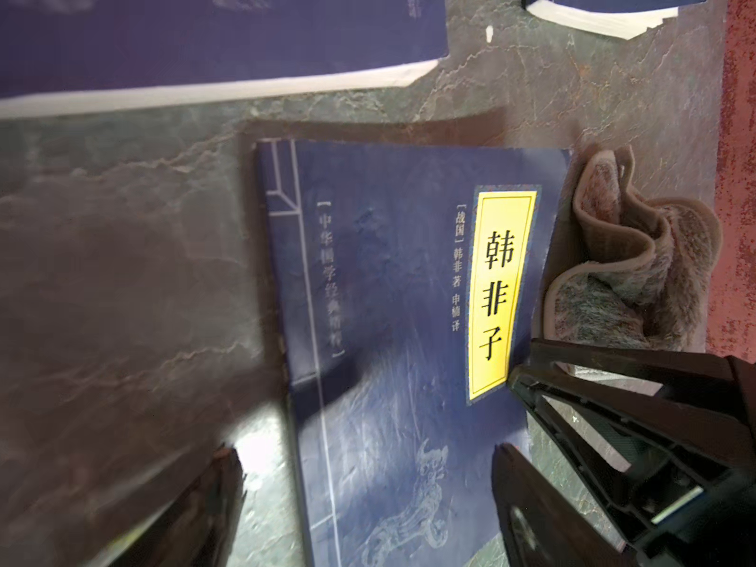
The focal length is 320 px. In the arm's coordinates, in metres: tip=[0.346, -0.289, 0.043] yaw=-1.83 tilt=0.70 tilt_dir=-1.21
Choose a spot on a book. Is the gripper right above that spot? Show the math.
Book: at (410, 235)
Going straight down, the gripper lands at: (334, 429)
Error right in the picture ≈ 0.031 m
Error up in the picture ≈ 0.064 m
Picture right, in the arm's axes = (cos(yaw), sin(yaw)) = (cos(-1.83), sin(-1.83)) = (-0.256, -0.967)
Picture up, in the arm's axes = (-sin(yaw), cos(yaw)) = (0.967, -0.256)
Move = error right × picture right + error up × picture up = 0.031 × (-0.256, -0.967) + 0.064 × (0.967, -0.256) = (0.054, -0.046) m
Goal = tip + move = (0.346, -0.289) + (0.054, -0.046) = (0.400, -0.335) m
Length of the move = √(0.054² + (-0.046)²) = 0.071 m
Lined up (within 0.02 m)? 0.071 ≥ 0.02, so no
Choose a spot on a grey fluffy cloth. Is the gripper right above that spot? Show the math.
Grey fluffy cloth: at (631, 300)
Going straight down, the gripper lands at: (334, 429)
Error right in the picture ≈ 0.211 m
Error up in the picture ≈ 0.027 m
Picture right, in the arm's axes = (cos(yaw), sin(yaw)) = (cos(-1.83), sin(-1.83)) = (-0.256, -0.967)
Picture up, in the arm's axes = (-sin(yaw), cos(yaw)) = (0.967, -0.256)
Move = error right × picture right + error up × picture up = 0.211 × (-0.256, -0.967) + 0.027 × (0.967, -0.256) = (-0.028, -0.211) m
Goal = tip + move = (0.346, -0.289) + (-0.028, -0.211) = (0.318, -0.500) m
Length of the move = √((-0.028)² + (-0.211)²) = 0.213 m
Lined up (within 0.02 m)? 0.213 ≥ 0.02, so no
